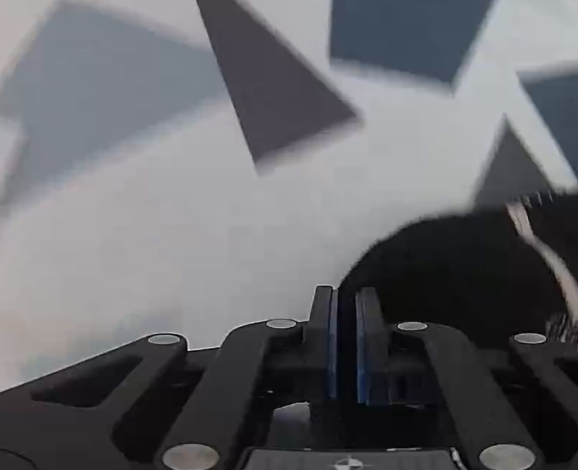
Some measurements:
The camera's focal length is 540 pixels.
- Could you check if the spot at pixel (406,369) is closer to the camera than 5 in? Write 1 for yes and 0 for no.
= 1
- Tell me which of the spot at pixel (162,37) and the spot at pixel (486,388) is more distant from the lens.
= spot at pixel (162,37)
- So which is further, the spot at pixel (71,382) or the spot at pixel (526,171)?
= spot at pixel (526,171)
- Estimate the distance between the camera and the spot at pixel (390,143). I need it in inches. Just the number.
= 8.8
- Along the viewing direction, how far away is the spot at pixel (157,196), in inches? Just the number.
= 7.8
